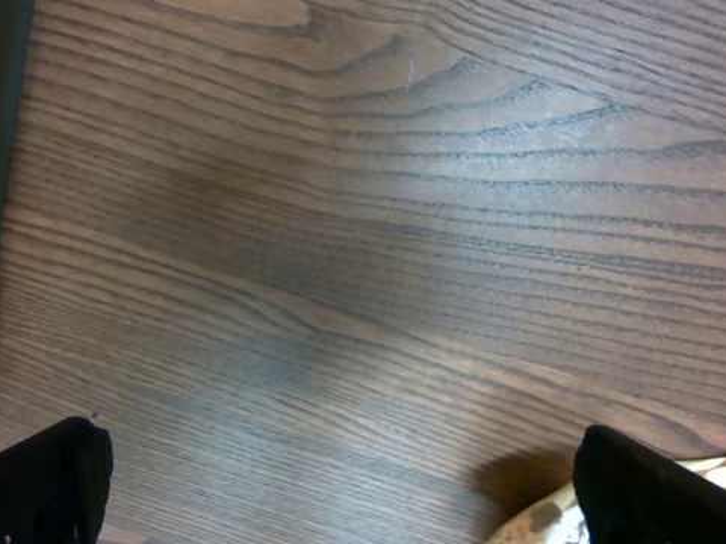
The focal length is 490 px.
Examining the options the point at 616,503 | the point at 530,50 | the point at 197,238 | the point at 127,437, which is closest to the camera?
the point at 616,503

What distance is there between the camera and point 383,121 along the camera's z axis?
214 mm

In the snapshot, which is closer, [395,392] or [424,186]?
[424,186]

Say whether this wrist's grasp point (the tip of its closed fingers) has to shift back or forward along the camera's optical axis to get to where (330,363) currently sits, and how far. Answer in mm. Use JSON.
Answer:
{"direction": "forward", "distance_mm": 146}

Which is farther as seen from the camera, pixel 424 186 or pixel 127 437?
pixel 127 437

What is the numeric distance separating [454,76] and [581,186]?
7.4 centimetres

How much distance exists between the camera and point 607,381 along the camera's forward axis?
0.24 m

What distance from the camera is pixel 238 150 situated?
8.58 inches

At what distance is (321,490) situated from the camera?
0.26 metres

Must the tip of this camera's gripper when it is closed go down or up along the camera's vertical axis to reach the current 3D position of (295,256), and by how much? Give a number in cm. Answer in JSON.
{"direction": "up", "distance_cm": 4.1}

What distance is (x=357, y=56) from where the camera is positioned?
8.19 inches

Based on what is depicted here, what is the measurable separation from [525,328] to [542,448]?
65 mm

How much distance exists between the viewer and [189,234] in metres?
0.23

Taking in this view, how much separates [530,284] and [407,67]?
0.365 feet

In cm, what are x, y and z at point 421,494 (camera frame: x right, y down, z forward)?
(3.0, 11.7, 25.8)

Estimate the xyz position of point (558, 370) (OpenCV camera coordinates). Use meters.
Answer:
(0.094, 0.048, 0.240)

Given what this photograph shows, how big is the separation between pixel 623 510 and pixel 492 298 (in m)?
0.15

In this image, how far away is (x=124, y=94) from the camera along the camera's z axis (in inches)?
8.39

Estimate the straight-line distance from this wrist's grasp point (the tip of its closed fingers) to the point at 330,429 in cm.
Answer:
16.2

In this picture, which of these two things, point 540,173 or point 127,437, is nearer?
point 540,173

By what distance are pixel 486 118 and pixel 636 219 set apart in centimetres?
8.1

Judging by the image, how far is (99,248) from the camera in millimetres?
230

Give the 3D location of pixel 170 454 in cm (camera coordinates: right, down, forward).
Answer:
(-10.3, 9.7, 25.6)

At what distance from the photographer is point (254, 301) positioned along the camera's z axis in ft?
0.77

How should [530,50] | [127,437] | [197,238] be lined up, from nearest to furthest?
[530,50] < [197,238] < [127,437]

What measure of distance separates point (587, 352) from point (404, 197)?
11.5cm

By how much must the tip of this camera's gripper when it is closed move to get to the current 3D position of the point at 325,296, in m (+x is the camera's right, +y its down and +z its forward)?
(-0.012, -0.022, 0.138)
